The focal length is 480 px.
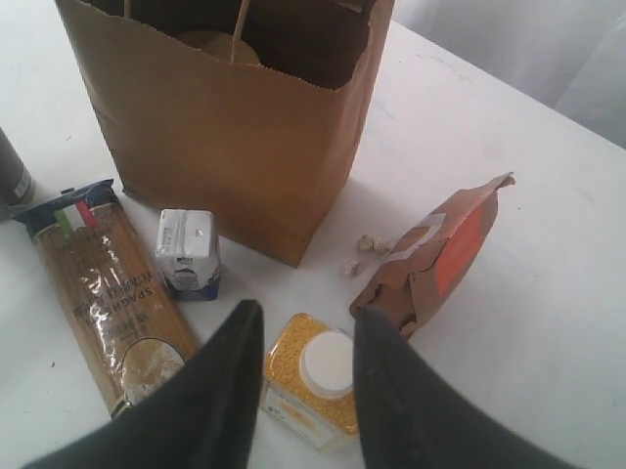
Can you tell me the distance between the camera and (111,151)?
0.436 meters

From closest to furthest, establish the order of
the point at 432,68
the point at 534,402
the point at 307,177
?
1. the point at 307,177
2. the point at 534,402
3. the point at 432,68

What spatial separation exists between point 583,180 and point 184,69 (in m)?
0.509

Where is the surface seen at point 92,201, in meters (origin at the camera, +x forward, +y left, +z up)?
(0.474, 0.214, 0.010)

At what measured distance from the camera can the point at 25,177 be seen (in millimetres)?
500

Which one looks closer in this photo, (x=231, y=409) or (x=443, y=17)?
(x=231, y=409)

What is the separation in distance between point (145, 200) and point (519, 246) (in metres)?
0.409

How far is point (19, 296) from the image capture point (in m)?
0.450

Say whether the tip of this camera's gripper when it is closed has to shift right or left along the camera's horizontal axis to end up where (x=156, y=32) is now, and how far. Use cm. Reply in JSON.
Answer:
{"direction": "left", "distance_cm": 8.8}

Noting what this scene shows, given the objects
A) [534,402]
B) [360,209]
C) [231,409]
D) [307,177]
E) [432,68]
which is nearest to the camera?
[231,409]

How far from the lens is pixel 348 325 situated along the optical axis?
0.477m

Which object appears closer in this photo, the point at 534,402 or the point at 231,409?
the point at 231,409

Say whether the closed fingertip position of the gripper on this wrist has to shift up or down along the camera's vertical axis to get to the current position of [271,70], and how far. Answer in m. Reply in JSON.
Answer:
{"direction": "up", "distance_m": 0.110}

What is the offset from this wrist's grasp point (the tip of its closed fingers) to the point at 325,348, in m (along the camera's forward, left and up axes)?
(0.182, -0.009, -0.053)

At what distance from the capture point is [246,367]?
0.086m

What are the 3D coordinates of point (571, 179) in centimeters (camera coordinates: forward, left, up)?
(59.3, -31.7, 4.0)

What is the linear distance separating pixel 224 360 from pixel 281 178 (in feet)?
0.896

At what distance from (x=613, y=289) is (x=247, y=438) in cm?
54.0

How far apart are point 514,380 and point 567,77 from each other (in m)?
0.485

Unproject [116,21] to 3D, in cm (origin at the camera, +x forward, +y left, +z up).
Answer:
(28.1, 11.2, 11.0)

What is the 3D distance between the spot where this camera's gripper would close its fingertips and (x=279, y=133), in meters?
0.209

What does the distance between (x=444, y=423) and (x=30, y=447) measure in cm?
42.8

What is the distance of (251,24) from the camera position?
451 millimetres

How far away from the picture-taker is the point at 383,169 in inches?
23.07

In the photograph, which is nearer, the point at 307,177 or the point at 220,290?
the point at 307,177

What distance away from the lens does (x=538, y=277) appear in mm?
521

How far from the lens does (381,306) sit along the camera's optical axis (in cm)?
42.4
